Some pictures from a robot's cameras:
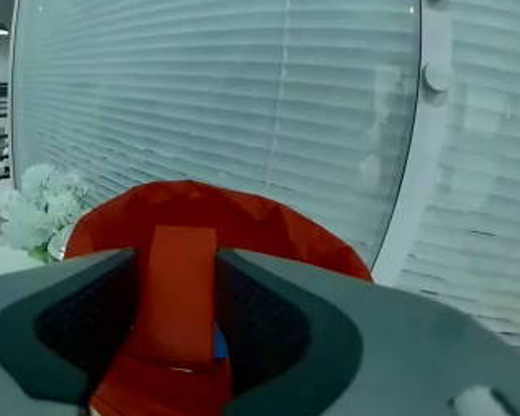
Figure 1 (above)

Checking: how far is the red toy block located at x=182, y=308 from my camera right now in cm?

The range from the camera to the red toy block located at x=182, y=308 is 10.4 cm.

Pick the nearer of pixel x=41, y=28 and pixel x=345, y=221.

For pixel x=41, y=28 versus pixel x=345, y=221, closer to the camera is pixel x=345, y=221.

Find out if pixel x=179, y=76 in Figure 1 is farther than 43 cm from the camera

No

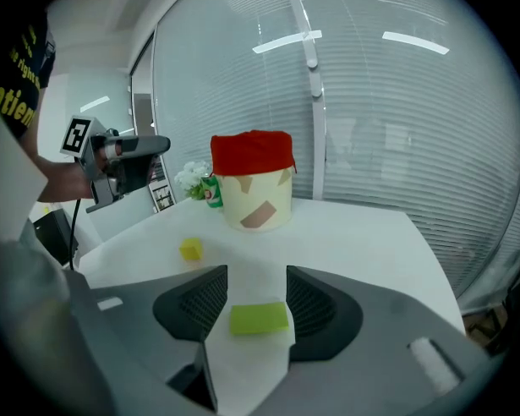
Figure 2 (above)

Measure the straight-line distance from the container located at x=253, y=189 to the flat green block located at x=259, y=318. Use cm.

The Euclidean distance from the container located at x=253, y=189 to the flat green block located at x=259, y=318 measures 19.2 cm.

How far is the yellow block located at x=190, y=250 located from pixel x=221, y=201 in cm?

From the yellow block located at x=190, y=250 to pixel x=221, y=201 it is 22.0 cm.

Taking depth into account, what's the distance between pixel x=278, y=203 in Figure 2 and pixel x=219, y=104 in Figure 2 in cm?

Between pixel x=278, y=203 in Figure 2 and pixel x=219, y=104 in Figure 2, the distance is 51.4 cm.

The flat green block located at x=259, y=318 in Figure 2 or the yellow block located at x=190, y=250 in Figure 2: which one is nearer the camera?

Of the flat green block located at x=259, y=318 in Figure 2 and the yellow block located at x=190, y=250 in Figure 2, nearest the camera position is the flat green block.

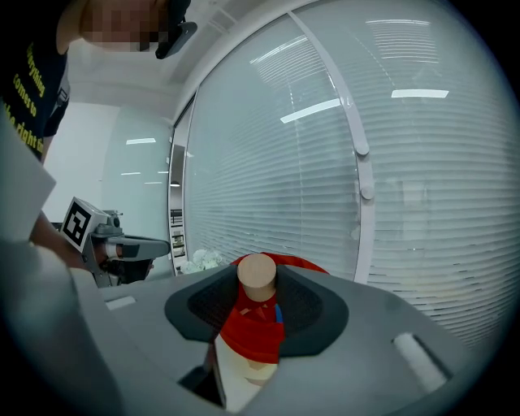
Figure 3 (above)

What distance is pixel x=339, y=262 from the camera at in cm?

The distance from the camera to pixel x=339, y=262 is 25.5 cm.

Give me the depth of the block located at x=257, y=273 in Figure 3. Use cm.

Seen from the camera, the block located at x=257, y=273 in Figure 3 lies at a depth of 9.4 cm.

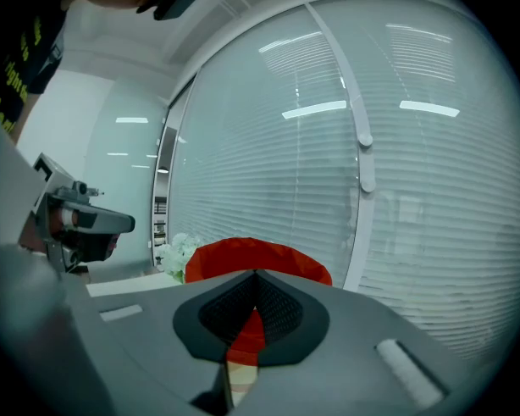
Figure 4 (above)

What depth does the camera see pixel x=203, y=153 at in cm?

In this image, the depth of pixel x=203, y=153 is roughly 58.2 cm.

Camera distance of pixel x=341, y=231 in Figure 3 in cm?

Looking through the camera, pixel x=341, y=231 in Figure 3 is about 25.6 cm away.

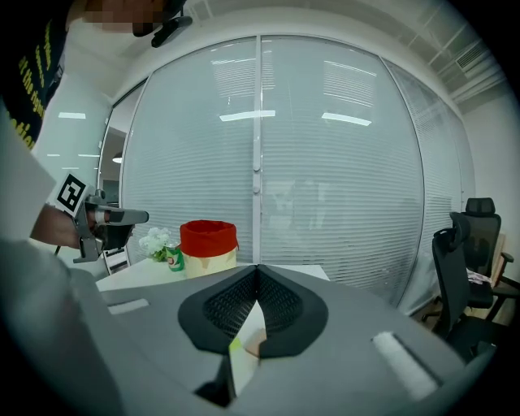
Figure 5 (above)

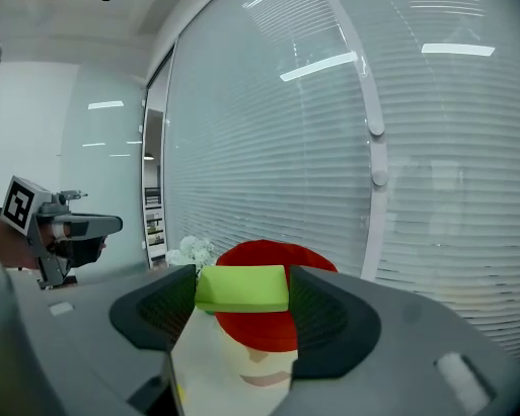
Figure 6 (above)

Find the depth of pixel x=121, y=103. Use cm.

The camera is separated from pixel x=121, y=103 by 104.6 cm.

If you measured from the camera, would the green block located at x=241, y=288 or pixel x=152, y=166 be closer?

The green block located at x=241, y=288 and pixel x=152, y=166 differ in depth, and the closer of them is the green block located at x=241, y=288.

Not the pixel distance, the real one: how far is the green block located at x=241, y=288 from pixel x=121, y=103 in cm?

The vector from the green block located at x=241, y=288 to pixel x=121, y=103 has a length of 215.2 cm.

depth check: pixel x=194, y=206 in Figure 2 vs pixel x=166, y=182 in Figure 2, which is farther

Between pixel x=194, y=206 in Figure 2 and pixel x=166, y=182 in Figure 2, the one lying at greater depth is pixel x=166, y=182 in Figure 2.

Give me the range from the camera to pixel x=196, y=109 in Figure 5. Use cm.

Pixel x=196, y=109 in Figure 5 is at a depth of 56.0 cm.

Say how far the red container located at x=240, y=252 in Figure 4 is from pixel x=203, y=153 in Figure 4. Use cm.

In the real scene, the red container located at x=240, y=252 in Figure 4 and pixel x=203, y=153 in Figure 4 are separated by 56.2 cm, point to point.

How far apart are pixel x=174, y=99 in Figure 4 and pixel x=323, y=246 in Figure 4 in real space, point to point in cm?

In the real scene, pixel x=174, y=99 in Figure 4 and pixel x=323, y=246 in Figure 4 are separated by 221.6 cm, point to point.

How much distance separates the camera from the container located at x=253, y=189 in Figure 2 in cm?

The container located at x=253, y=189 in Figure 2 has a depth from the camera of 22.9 cm.

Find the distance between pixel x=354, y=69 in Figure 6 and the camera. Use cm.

From the lens, pixel x=354, y=69 in Figure 6 is about 23.6 cm away.

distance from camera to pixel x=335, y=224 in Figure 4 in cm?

Pixel x=335, y=224 in Figure 4 lies at roughly 26.1 cm from the camera.

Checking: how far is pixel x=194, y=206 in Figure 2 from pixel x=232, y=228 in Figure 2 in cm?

The 3D distance between pixel x=194, y=206 in Figure 2 and pixel x=232, y=228 in Figure 2 comes to 22.9 cm.

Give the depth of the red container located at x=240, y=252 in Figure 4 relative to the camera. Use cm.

The red container located at x=240, y=252 in Figure 4 is at a depth of 22.7 cm.

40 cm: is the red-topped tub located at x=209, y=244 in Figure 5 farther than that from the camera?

No

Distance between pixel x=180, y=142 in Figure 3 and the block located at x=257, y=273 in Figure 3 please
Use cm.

Measured point to point, pixel x=180, y=142 in Figure 3 and the block located at x=257, y=273 in Figure 3 are 234.2 cm apart.

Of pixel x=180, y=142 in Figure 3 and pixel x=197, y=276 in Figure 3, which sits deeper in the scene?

Between pixel x=180, y=142 in Figure 3 and pixel x=197, y=276 in Figure 3, the object deeper in the scene is pixel x=180, y=142 in Figure 3.

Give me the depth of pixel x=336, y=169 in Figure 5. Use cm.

From where the picture was taken, pixel x=336, y=169 in Figure 5 is about 48.3 cm away.

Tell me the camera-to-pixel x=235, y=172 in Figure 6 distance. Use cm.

Measured from the camera, pixel x=235, y=172 in Figure 6 is 50.2 cm away.

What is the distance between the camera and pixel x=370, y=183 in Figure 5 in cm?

Measured from the camera, pixel x=370, y=183 in Figure 5 is 46.3 cm away.

